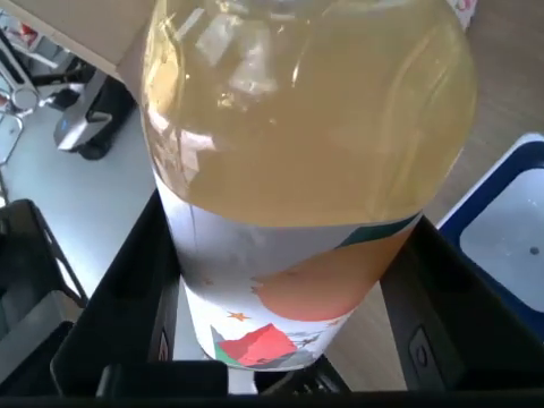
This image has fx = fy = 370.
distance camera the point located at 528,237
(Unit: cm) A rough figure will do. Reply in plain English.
Relative to the camera, the point located at 528,237 sits at a depth of 21 centimetres.
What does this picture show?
A close-up view from a gripper camera shows a clear bottle of pale yellow liquid held between black jaws, with a floor and assorted equipment in the background.
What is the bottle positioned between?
Two black gripper jaws
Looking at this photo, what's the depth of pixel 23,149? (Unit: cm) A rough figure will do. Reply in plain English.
Pixel 23,149 appears at a camera distance of 243 centimetres.
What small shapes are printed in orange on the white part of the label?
Stars
